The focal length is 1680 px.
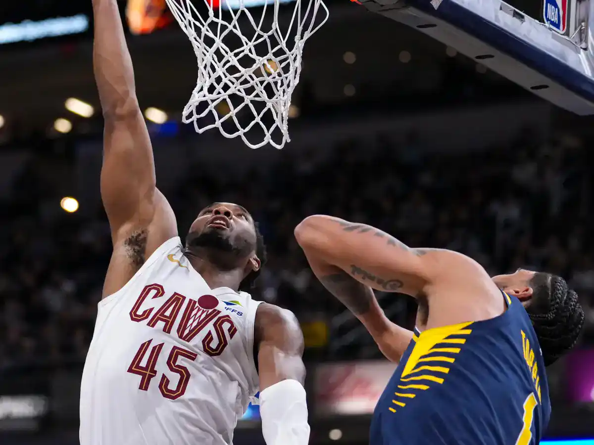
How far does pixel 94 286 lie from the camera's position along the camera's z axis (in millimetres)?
20953

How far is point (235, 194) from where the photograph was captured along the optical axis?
2287cm

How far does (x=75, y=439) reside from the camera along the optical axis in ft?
52.1

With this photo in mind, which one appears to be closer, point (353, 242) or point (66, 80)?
point (353, 242)

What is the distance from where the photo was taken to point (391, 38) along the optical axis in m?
24.2

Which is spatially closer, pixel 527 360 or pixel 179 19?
pixel 527 360

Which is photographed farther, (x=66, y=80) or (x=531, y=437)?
(x=66, y=80)

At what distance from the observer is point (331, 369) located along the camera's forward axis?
15.0m

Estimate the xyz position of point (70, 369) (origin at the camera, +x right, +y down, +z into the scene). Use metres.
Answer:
(-2.20, 1.43, 16.36)

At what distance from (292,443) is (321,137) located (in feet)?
62.7

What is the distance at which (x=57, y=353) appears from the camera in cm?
1836

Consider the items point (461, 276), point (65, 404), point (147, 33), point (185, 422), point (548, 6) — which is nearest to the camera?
point (461, 276)

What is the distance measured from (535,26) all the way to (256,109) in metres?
15.9

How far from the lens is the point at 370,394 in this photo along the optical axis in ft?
48.2

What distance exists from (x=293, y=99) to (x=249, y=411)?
1060 centimetres

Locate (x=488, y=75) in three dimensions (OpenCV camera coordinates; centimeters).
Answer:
(274, -210, 2400)

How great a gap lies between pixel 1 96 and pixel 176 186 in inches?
238

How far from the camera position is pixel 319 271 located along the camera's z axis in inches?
211

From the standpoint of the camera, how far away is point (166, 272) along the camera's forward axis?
244 inches

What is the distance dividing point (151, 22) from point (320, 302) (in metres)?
3.88

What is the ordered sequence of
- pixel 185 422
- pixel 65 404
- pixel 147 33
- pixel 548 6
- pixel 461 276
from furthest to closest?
pixel 147 33, pixel 65 404, pixel 548 6, pixel 185 422, pixel 461 276

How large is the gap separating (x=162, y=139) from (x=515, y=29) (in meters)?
19.6

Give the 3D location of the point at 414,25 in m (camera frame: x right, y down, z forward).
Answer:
(0.41, -0.68, 5.83)
